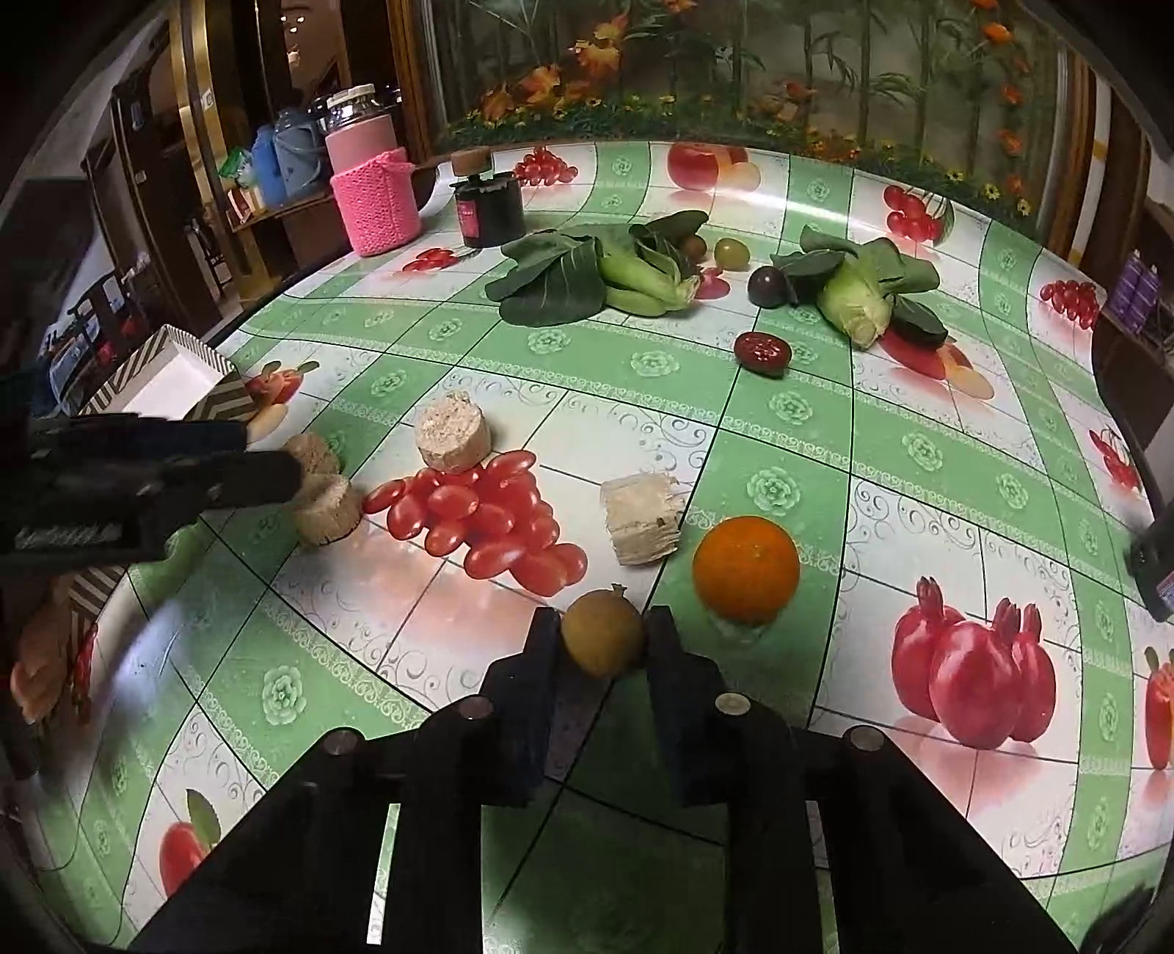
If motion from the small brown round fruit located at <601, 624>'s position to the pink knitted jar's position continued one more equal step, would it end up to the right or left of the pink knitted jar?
Left.

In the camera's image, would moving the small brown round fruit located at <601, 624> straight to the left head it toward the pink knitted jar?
Yes.

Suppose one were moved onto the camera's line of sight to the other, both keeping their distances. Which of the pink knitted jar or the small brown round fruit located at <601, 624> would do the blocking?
The small brown round fruit.

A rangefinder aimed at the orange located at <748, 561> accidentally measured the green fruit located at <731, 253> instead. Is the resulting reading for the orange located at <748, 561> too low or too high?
Too high.

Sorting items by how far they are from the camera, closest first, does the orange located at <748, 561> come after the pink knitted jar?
No.

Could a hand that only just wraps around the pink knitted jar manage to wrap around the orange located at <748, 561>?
Yes.

